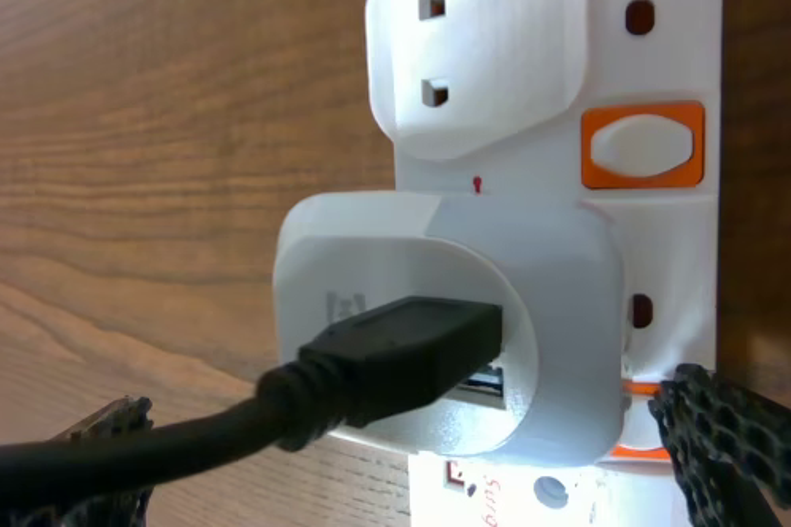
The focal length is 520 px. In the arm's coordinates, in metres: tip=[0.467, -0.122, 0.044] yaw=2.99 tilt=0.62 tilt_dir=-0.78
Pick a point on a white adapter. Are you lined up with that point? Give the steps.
White adapter: at (544, 53)
Going straight down, the gripper lands at: (385, 428)
Error right in the image ~ 0.022 m
Error up in the image ~ 0.071 m
Image right, in the arm's axes = (cos(yaw), sin(yaw)) = (cos(2.99), sin(2.99)) = (-0.989, 0.151)
Image up, in the arm's axes = (-sin(yaw), cos(yaw)) = (-0.151, -0.989)
Move = error right * image right + error up * image up = 0.022 * (-0.989, 0.151) + 0.071 * (-0.151, -0.989) = (-0.032, -0.067) m
Target = tip + move = (0.467, -0.122) + (-0.032, -0.067) = (0.435, -0.189) m
Length of the move = sqrt((-0.032)**2 + (-0.067)**2) = 0.074 m
Lined up (within 0.02 m)? 0.074 >= 0.02, so no
